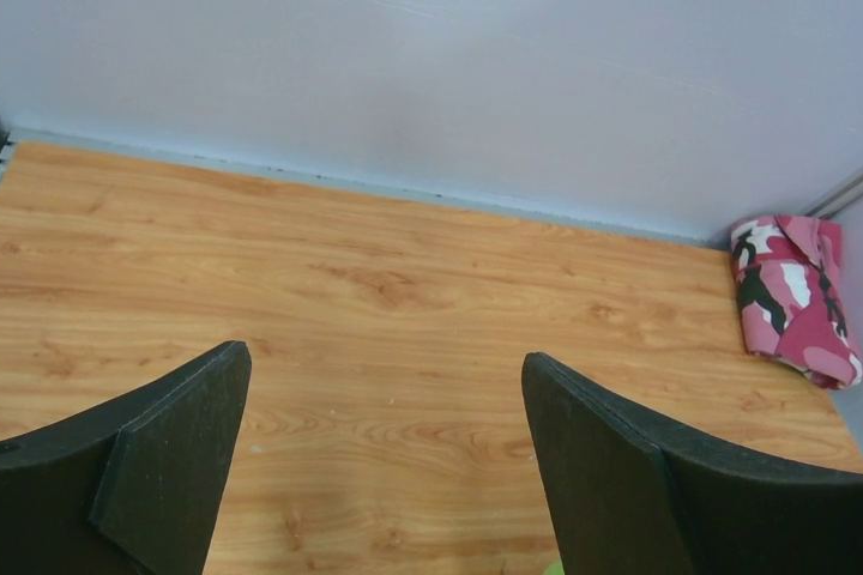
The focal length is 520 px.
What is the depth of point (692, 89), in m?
0.636
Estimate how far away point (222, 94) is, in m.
0.591
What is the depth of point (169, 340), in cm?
50.7
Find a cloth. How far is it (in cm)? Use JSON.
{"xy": [788, 246], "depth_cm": 79.6}
